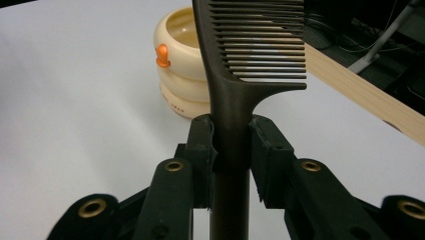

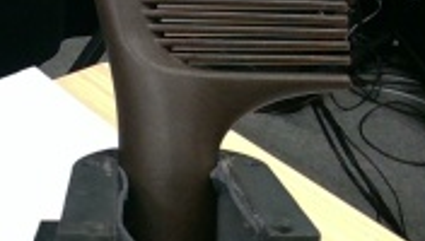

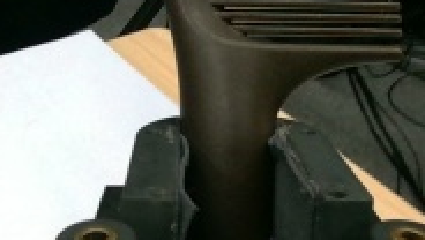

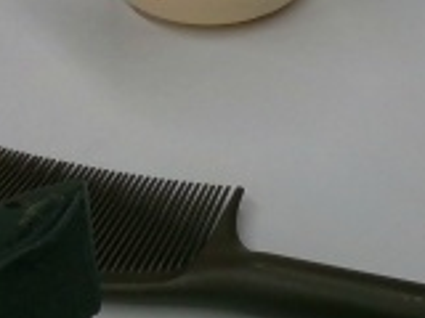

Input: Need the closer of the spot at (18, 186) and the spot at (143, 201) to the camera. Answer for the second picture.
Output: the spot at (143, 201)
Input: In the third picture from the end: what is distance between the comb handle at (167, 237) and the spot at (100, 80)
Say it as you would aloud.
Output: forty centimetres
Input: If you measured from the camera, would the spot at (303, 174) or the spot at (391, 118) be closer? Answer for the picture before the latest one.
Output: the spot at (303, 174)
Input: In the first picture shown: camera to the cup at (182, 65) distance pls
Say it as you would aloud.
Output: twenty centimetres
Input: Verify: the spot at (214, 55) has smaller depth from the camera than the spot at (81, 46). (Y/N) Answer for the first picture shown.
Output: Y
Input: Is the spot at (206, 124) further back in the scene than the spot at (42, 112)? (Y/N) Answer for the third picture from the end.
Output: N
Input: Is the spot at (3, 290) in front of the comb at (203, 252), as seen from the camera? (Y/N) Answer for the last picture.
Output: Y
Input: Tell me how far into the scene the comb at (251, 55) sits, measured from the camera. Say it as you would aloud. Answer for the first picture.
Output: ten centimetres
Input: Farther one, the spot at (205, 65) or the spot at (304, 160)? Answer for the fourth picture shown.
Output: the spot at (205, 65)
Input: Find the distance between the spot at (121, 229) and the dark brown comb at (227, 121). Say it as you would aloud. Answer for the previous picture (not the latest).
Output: three centimetres
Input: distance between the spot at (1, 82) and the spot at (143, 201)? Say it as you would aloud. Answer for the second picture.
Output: thirty-eight centimetres
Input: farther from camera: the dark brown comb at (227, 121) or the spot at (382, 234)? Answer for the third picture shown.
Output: the dark brown comb at (227, 121)
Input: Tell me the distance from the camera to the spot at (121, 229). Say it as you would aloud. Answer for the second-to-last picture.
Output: seven centimetres
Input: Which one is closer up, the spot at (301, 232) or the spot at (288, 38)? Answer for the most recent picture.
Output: the spot at (301, 232)
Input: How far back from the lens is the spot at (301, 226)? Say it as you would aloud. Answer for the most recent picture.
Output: nineteen centimetres
